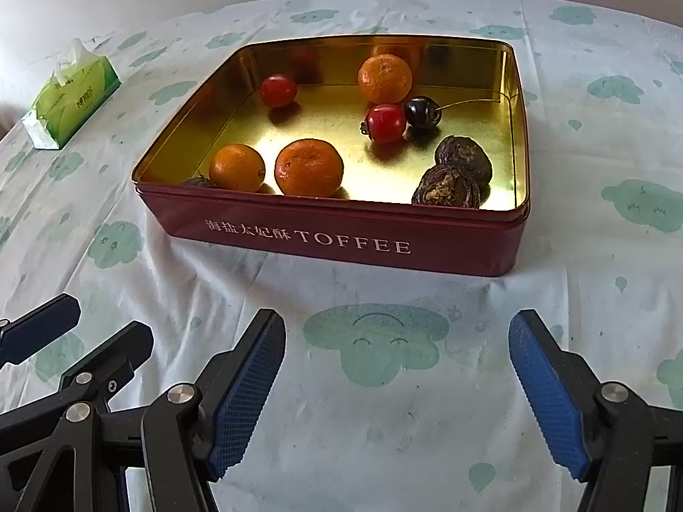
When pixel columns are numbered from the left, which object has the smaller column index, the smooth dark purple fruit near <421, 110> or the green tissue pack?
a: the smooth dark purple fruit
b: the green tissue pack
b
To look directly at the green tissue pack, should a person facing the camera head-on turn right or left?
a: right
b: left
a
